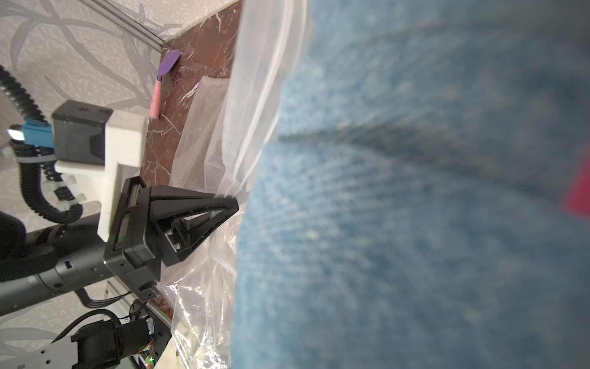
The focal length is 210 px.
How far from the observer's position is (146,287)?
0.172 meters

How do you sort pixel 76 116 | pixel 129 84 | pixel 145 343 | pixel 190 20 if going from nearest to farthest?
pixel 76 116, pixel 145 343, pixel 190 20, pixel 129 84

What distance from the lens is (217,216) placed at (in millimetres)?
216

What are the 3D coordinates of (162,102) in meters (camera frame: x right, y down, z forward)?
(-0.383, -0.235, 0.626)

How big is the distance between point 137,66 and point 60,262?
2.458ft

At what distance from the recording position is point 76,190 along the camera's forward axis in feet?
0.490

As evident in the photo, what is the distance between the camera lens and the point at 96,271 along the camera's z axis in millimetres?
172

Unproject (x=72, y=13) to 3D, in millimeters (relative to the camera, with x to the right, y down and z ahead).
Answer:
(-583, -434, 555)

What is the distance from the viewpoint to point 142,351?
0.464 m

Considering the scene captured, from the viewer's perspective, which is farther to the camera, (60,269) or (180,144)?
(180,144)

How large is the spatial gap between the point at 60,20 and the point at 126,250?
0.764 meters

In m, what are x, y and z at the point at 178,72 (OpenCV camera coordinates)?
(-0.319, -0.305, 0.596)

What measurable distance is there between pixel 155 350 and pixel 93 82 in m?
0.701

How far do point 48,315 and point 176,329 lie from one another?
1.594 feet

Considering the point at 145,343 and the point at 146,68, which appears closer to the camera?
the point at 145,343

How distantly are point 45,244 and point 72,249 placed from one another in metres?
0.022

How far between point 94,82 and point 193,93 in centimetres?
34.1

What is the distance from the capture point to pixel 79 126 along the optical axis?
12.5 centimetres

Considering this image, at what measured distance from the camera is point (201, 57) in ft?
1.755

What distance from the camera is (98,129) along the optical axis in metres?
0.129

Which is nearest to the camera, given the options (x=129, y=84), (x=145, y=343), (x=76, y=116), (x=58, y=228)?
(x=76, y=116)

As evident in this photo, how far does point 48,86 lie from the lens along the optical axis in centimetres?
53.7
